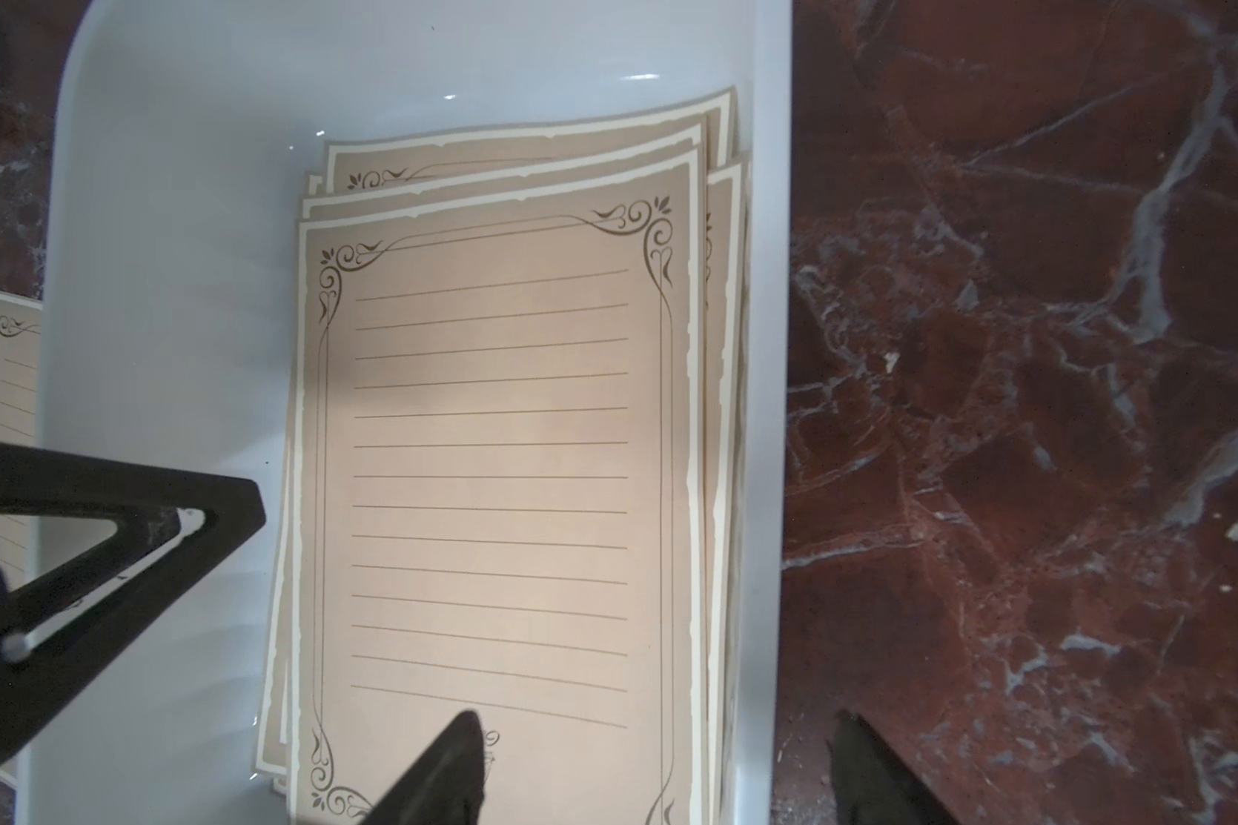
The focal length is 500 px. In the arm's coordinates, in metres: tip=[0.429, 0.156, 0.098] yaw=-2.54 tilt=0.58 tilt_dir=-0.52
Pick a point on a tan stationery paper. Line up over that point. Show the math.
Tan stationery paper: at (500, 572)
Going straight down, the gripper lands at: (718, 622)
Error right in the image ≈ -0.088 m
Error up in the image ≈ 0.010 m
Image right, in the arm's axes = (cos(yaw), sin(yaw)) = (cos(-2.54), sin(-2.54)) = (-0.824, -0.566)
Image up, in the arm's axes = (-sin(yaw), cos(yaw)) = (0.566, -0.824)
Move = error right × image right + error up × image up = -0.088 × (-0.824, -0.566) + 0.010 × (0.566, -0.824) = (0.078, 0.042) m
Target = tip + move = (0.429, 0.156) + (0.078, 0.042) = (0.507, 0.198) m
Distance to move = √(0.078² + 0.042²) = 0.089 m
Lined up before the move (within 0.02 m)? 0.089 ≥ 0.02, so no
